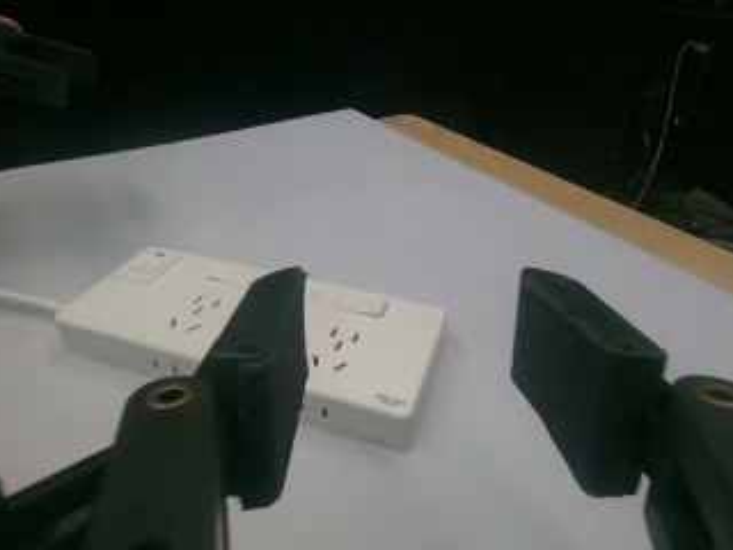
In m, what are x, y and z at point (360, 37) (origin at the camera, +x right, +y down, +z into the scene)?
(-0.012, -0.493, 1.031)

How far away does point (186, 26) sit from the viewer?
74.5cm

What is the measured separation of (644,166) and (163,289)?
188.3cm

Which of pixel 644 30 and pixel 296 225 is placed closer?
pixel 296 225

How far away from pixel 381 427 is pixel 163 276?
17.6 centimetres

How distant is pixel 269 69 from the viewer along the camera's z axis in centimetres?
87.8

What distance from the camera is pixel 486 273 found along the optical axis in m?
0.368

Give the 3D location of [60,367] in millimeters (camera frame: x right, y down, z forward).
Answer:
(-177, 54, 283)

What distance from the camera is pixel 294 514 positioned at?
21.4cm

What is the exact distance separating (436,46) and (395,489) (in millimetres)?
1233

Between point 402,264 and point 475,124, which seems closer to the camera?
point 402,264

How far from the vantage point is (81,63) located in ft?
1.272

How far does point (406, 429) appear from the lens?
0.233 m

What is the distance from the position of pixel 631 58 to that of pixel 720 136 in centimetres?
46.5

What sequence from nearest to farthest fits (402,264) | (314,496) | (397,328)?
(314,496), (397,328), (402,264)

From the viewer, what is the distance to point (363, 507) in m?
0.217

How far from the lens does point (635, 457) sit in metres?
0.073

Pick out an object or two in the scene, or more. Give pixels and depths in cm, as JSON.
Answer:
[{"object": "strip", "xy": [216, 310], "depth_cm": 29.1}]
